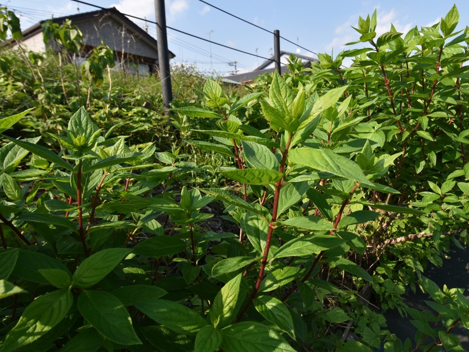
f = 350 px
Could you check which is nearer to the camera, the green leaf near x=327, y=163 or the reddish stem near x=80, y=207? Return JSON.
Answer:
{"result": "green leaf"}
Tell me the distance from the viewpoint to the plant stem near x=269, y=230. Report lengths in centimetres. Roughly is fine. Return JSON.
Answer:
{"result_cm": 58}
